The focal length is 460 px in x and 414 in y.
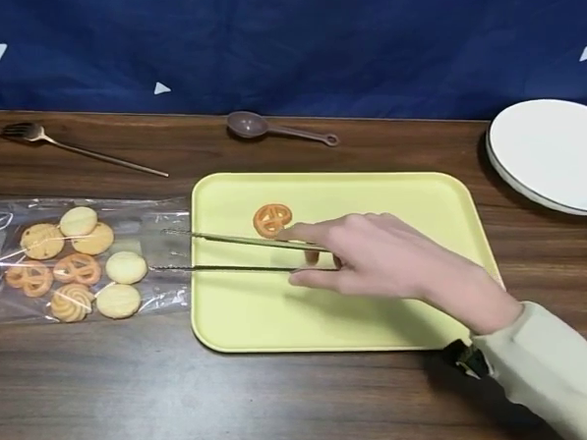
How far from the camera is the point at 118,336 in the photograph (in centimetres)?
41.2

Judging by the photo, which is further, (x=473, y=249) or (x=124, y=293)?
(x=473, y=249)

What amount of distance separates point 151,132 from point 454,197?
36.1cm

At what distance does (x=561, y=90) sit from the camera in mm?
619

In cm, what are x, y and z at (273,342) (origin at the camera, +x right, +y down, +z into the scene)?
(-1.8, 12.6, 42.5)

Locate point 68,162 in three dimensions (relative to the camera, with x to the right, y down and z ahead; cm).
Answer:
(-26.1, -7.5, 50.8)

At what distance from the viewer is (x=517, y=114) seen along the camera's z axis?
60.2 cm

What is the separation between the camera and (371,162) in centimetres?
58.3

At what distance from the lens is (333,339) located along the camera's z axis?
0.437m

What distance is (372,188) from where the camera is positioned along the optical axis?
555mm

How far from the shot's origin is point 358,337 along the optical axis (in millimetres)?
443

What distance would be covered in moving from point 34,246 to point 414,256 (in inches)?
14.04

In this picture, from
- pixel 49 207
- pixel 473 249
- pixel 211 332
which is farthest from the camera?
pixel 473 249

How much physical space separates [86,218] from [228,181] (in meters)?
0.161

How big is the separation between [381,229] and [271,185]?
19.1 cm

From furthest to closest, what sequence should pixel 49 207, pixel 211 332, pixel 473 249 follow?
pixel 473 249 → pixel 49 207 → pixel 211 332

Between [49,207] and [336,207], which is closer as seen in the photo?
[49,207]

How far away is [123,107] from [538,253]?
0.505m

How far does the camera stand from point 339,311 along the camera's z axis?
0.459 metres

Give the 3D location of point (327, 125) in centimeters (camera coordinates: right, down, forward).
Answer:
(4.1, -13.1, 60.2)

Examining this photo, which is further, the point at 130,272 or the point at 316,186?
the point at 316,186

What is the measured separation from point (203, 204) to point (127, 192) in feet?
0.288

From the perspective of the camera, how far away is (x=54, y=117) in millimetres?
544
